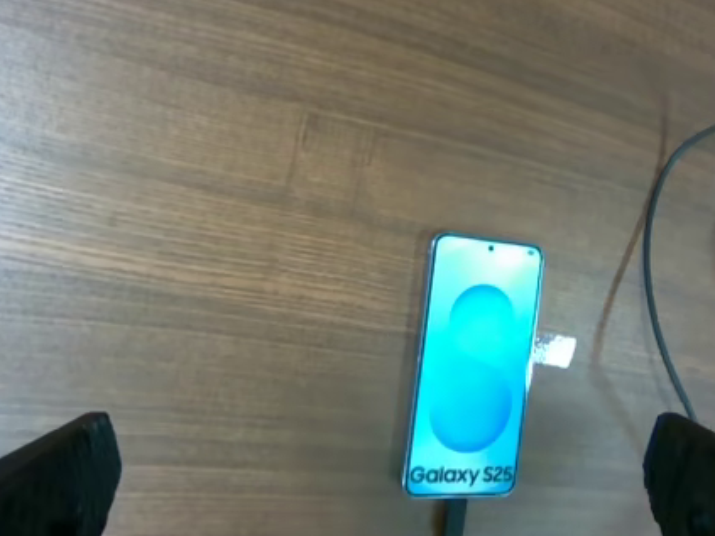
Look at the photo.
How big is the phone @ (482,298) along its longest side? 14.6 cm
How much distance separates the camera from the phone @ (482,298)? 31.0 cm
